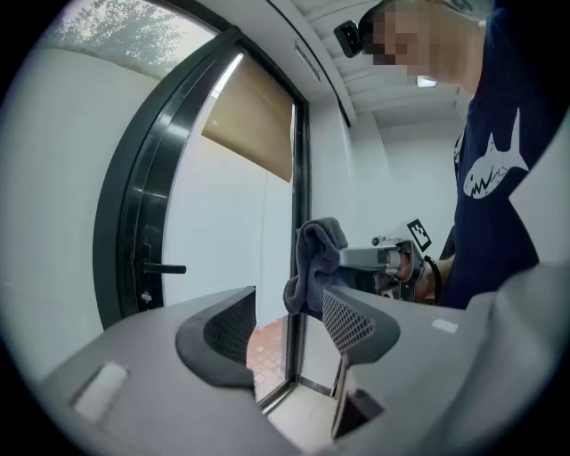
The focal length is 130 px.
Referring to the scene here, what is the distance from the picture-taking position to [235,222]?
0.542 m

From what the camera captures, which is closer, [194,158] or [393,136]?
[194,158]

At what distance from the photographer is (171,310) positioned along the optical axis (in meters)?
0.056

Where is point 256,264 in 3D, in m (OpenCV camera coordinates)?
(-0.142, 0.179, 0.615)

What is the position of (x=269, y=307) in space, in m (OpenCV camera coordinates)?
(-0.091, 0.445, 0.666)

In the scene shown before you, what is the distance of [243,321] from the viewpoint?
0.296 feet

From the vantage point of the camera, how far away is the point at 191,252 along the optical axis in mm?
398

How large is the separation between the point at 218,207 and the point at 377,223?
1249 millimetres

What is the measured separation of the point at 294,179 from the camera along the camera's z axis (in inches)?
35.02

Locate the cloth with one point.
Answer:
(316, 266)

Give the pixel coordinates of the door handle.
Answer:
(162, 268)

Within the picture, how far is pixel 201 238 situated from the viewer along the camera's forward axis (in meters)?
0.430

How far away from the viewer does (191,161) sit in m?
0.393

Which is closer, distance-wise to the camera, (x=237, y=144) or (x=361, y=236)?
(x=237, y=144)

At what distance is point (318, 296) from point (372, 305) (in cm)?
8.1

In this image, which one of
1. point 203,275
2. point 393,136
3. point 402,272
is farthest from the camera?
point 393,136

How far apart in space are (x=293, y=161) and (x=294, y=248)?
0.595 metres

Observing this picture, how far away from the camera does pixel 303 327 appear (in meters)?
0.836

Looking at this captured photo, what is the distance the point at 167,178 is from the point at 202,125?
0.268 m
